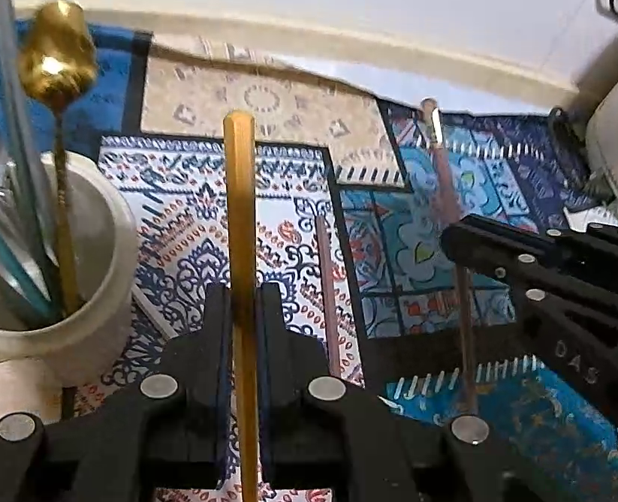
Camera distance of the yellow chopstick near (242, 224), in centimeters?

The yellow chopstick near (242, 224) has a depth from the camera of 13 centimeters.

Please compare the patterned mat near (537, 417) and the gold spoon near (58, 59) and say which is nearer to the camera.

Comparing the patterned mat near (537, 417) and the gold spoon near (58, 59), the smaller distance from the camera belongs to the gold spoon.

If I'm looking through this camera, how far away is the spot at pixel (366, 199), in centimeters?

Along the camera's viewing axis, the spot at pixel (366, 199) is 34 centimeters out.

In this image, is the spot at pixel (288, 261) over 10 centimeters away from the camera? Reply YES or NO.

YES

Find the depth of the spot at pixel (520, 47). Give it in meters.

The spot at pixel (520, 47) sits 0.43 meters from the camera.

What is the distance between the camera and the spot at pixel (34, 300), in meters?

Looking through the camera, the spot at pixel (34, 300) is about 0.19 meters away.

